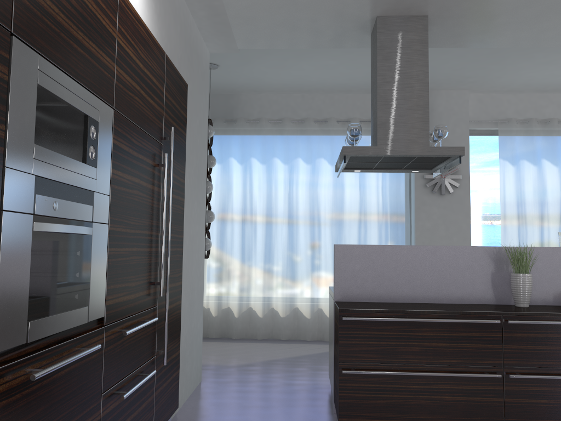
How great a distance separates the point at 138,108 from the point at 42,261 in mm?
1190

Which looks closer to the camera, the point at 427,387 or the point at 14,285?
the point at 14,285

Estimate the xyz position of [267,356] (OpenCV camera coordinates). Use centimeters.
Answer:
(-16, 171, 569)

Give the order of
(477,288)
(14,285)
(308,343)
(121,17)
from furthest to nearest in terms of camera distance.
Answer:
1. (308,343)
2. (477,288)
3. (121,17)
4. (14,285)

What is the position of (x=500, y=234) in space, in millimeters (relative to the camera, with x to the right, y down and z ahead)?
(3113, 337, 6876)

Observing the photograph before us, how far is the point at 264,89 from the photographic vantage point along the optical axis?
687 cm

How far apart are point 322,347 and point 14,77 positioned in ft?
17.8

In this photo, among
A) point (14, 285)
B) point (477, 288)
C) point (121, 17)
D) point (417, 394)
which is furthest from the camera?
point (477, 288)

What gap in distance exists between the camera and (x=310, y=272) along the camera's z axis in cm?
672

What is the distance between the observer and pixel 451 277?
378 cm

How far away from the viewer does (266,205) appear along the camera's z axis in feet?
22.4

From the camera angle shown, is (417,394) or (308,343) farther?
(308,343)

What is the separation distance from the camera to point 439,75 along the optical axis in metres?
6.24

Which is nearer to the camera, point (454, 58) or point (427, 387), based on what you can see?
point (427, 387)

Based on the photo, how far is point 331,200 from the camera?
22.2 feet

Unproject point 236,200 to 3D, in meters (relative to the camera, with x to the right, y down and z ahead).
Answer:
(-0.63, -0.14, 6.89)

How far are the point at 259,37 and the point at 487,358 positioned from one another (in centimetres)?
328

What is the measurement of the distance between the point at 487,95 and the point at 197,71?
178 inches

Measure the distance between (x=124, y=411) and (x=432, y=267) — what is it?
2.45 m

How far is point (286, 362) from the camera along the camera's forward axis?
540 centimetres

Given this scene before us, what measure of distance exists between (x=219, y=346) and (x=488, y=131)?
4.79 meters

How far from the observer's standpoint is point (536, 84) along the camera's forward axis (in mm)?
6518

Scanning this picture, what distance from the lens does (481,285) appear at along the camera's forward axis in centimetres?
376
